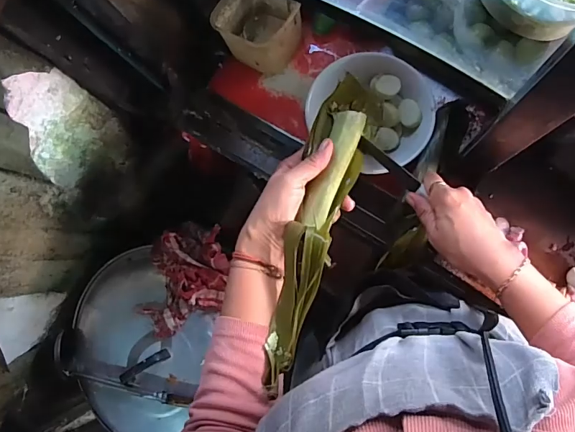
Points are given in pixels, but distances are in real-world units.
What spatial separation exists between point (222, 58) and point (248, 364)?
1.431ft

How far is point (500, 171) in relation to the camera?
0.511 m

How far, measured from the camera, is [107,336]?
2.130 ft

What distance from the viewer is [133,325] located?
0.636 m

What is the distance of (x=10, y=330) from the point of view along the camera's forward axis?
58.1 cm

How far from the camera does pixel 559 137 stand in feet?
1.404

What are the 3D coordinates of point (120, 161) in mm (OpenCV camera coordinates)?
(-271, -92, 677)

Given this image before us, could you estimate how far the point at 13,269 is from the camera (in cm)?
54.5

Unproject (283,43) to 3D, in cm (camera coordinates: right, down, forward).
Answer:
(-0.9, -22.1, 53.6)

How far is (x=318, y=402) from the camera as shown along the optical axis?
0.250 meters

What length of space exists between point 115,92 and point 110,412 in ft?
1.632

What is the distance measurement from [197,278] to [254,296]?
0.203 meters

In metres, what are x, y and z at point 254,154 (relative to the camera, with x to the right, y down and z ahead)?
(-0.044, -0.083, 0.585)

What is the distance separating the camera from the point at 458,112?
1.802 feet

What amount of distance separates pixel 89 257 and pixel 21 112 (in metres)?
0.374

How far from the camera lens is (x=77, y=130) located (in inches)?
21.18
